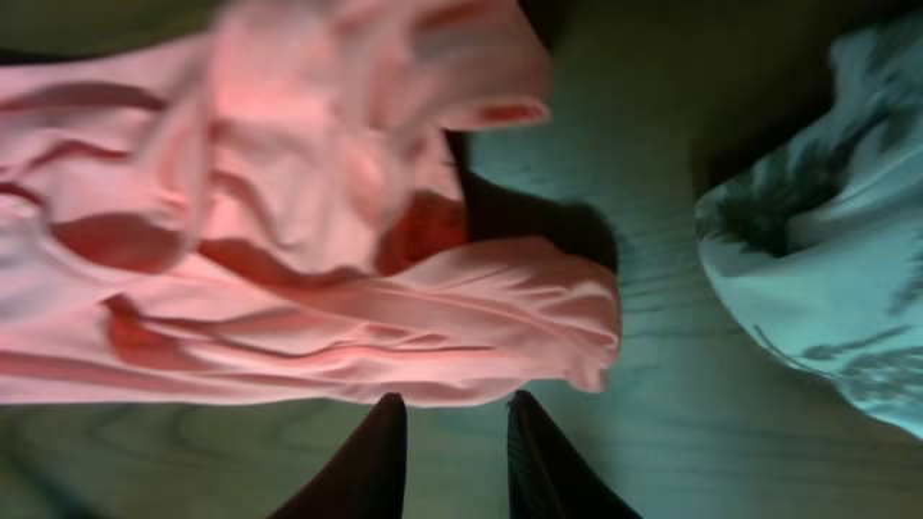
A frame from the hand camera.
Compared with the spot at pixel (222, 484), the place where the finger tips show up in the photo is higher.
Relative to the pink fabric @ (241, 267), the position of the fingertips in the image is lower.
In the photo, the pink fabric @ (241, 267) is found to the left of the gripper.
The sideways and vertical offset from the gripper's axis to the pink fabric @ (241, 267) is 105mm left and 26mm down.
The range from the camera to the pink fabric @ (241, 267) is 224mm.
